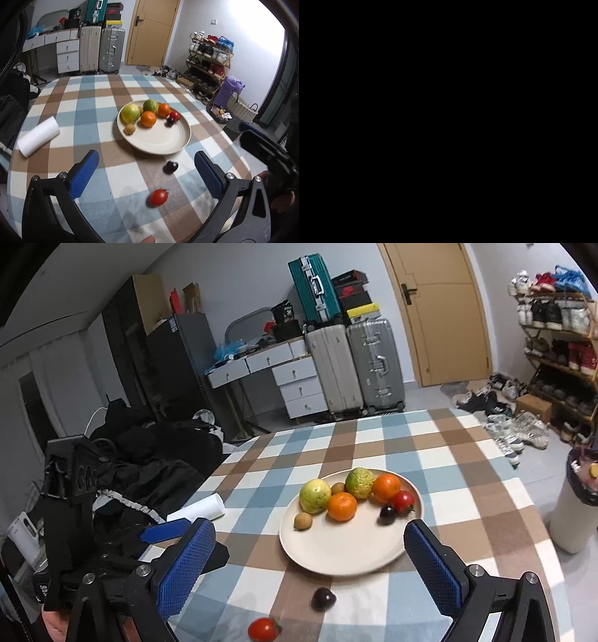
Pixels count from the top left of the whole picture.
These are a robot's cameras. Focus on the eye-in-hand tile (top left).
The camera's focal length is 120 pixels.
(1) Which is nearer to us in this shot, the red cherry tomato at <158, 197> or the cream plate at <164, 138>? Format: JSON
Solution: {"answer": "red cherry tomato"}
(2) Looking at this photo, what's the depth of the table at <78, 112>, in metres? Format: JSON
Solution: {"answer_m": 0.301}
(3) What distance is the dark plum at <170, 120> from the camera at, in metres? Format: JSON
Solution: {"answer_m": 0.320}
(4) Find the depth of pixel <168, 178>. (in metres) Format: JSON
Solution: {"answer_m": 0.212}
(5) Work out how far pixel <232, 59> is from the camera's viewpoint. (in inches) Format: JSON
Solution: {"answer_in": 44.6}
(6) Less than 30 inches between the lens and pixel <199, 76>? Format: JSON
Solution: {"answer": false}
